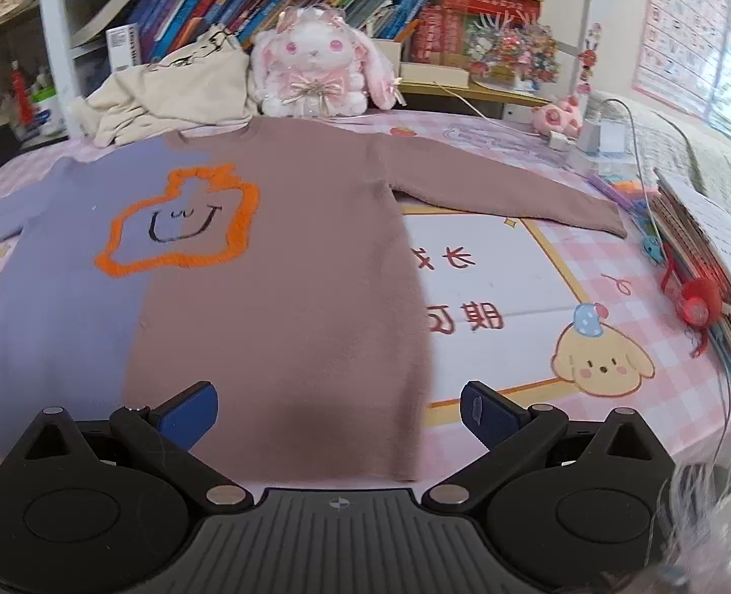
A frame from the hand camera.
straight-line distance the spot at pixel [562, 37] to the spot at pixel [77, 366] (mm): 881
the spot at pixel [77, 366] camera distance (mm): 189
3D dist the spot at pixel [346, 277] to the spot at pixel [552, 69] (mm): 659
